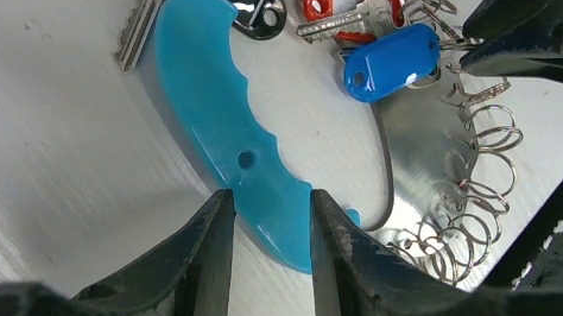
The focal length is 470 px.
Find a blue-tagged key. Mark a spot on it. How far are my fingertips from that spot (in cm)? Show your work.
Where the fingertips would meet: at (269, 199), depth ≈ 14.9 cm
Blue-tagged key: at (384, 65), depth ≈ 18.1 cm
Forward = object depth - fingertip depth = 18.1 - 14.9 = 3.2 cm
Right of the fingertips ≈ 4.4 cm
Down from the fingertips ≈ -4.8 cm
Straight-line distance = sqrt(forward^2 + right^2 + down^2) = sqrt(3.2^2 + 4.4^2 + (-4.8)^2) = 7.3 cm
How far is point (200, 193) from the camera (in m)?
0.158
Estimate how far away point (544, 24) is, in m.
0.128
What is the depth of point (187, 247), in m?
0.095
